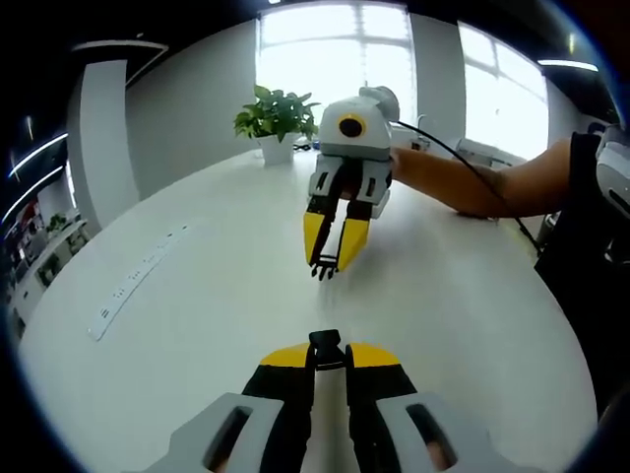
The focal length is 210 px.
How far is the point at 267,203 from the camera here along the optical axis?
1.357 ft

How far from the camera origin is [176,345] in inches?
5.56

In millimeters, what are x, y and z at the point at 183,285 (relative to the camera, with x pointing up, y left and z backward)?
(-45, 172, -211)

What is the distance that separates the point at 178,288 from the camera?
0.206 metres

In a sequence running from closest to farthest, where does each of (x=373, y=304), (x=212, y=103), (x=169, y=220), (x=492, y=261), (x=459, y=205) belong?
(x=373, y=304), (x=492, y=261), (x=459, y=205), (x=169, y=220), (x=212, y=103)

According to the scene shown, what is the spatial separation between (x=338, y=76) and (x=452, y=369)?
8.223 ft

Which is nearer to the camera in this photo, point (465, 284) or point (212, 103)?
point (465, 284)

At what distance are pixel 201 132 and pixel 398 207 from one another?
2.695 metres

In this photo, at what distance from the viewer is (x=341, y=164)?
0.216 meters

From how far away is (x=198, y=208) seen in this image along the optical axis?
0.437 meters

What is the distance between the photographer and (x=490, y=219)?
326mm

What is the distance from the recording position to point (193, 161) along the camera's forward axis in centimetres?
218.1

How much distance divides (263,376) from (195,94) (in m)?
2.990

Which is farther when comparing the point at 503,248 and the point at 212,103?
the point at 212,103

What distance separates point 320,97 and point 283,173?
186.1cm

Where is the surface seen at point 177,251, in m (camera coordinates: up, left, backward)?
(-0.005, 0.236, -0.276)

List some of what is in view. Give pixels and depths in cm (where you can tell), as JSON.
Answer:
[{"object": "long white power strip", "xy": [138, 278]}, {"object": "potted green plant", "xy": [275, 120], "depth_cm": 69.2}, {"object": "small black plastic buckle socket", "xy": [326, 346], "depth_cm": 12.2}]

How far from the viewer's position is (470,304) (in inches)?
6.57
